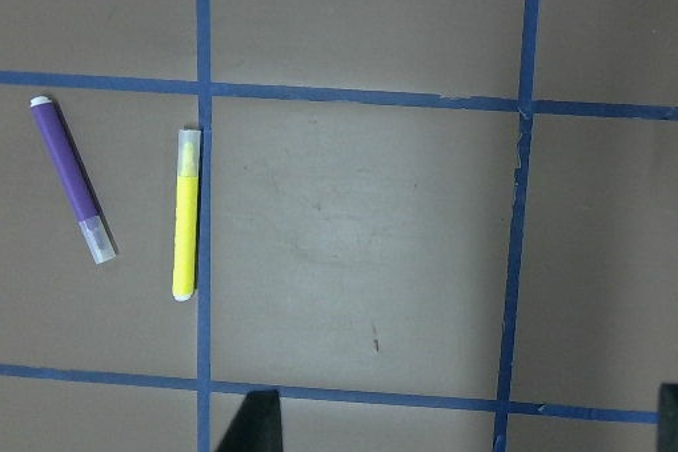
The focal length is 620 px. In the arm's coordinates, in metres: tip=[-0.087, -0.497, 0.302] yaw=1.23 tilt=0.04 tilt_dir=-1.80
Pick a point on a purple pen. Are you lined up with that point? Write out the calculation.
Purple pen: at (43, 108)
Where the gripper would land: (452, 205)
Error right in the picture ≈ -0.305 m
Error up in the picture ≈ 0.080 m
Picture right, in the arm's axes = (cos(yaw), sin(yaw)) = (cos(1.23), sin(1.23)) = (0.334, 0.942)
Picture up, in the arm's axes = (-sin(yaw), cos(yaw)) = (-0.942, 0.334)
Move = error right * picture right + error up * picture up = -0.305 * (0.334, 0.942) + 0.080 * (-0.942, 0.334) = (-0.177, -0.261) m
Target = tip + move = (-0.087, -0.497) + (-0.177, -0.261) = (-0.264, -0.758) m
Length of the move = sqrt((-0.177)^2 + (-0.261)^2) = 0.315 m
Lined up (within 0.02 m)? 0.315 >= 0.02, so no
